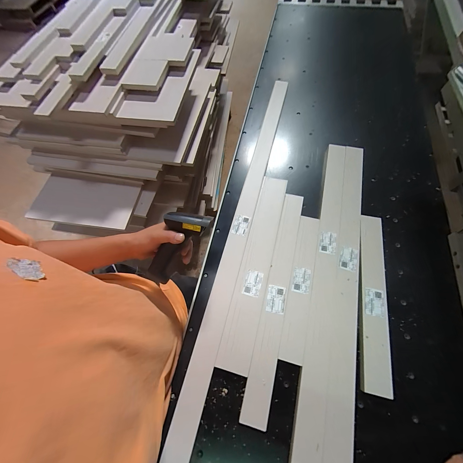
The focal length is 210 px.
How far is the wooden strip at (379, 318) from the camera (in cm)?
46.8
